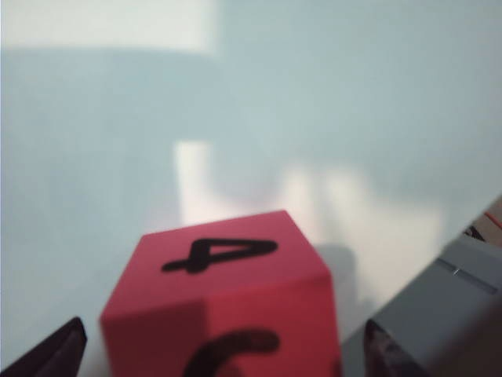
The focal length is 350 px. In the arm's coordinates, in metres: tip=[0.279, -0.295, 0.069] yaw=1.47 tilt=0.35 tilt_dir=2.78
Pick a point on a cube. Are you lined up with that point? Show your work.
Cube: at (223, 301)
Going straight down, the gripper lands at: (222, 332)
Offset right in the picture ≈ -0.001 m
Offset up in the picture ≈ 0.016 m
Picture right, in the arm's axes = (cos(yaw), sin(yaw)) = (cos(1.47), sin(1.47)) = (0.101, 0.995)
Picture up, in the arm's axes = (-sin(yaw), cos(yaw)) = (-0.995, 0.101)
Move = offset right × picture right + offset up × picture up = -0.001 × (0.101, 0.995) + 0.016 × (-0.995, 0.101) = (-0.016, 0.001) m
Goal = tip + move = (0.279, -0.295) + (-0.016, 0.001) = (0.263, -0.294) m
Length of the move = √((-0.016)² + 0.001²) = 0.016 m
Lined up (within 0.02 m)? 0.016 < 0.02, so yes
